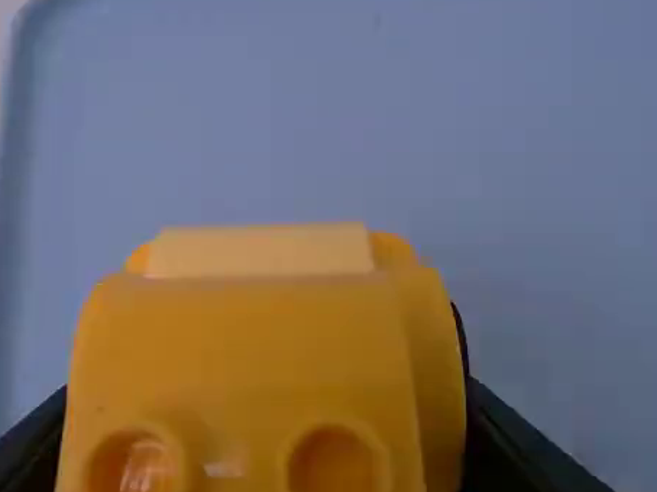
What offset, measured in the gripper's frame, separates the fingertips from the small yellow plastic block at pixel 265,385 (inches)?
You'd move 0.1 inches to the left, 1.0 inches up and 0.8 inches back.

